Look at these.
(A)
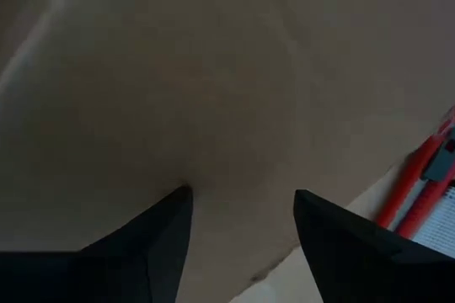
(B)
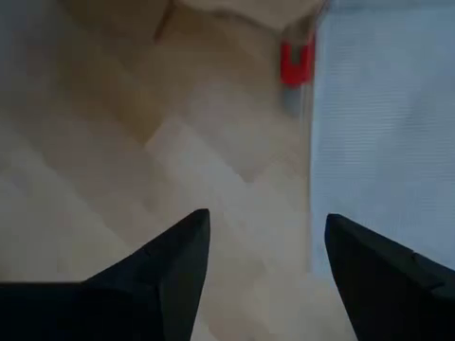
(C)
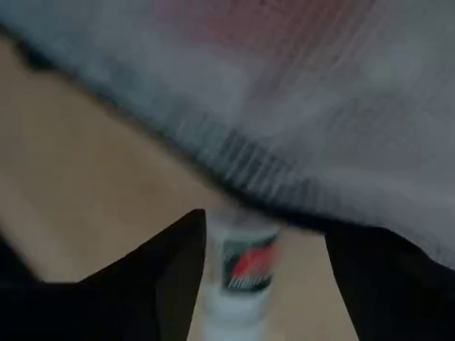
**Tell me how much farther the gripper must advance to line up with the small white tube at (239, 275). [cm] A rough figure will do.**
2

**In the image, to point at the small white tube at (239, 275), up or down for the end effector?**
down

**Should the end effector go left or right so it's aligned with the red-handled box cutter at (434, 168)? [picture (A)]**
right

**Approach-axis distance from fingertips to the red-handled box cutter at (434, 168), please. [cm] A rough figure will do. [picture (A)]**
8

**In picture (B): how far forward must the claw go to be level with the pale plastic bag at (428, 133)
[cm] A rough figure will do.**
15

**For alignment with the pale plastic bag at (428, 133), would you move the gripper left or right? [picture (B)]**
right

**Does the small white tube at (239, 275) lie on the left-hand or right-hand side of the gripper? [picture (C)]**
left

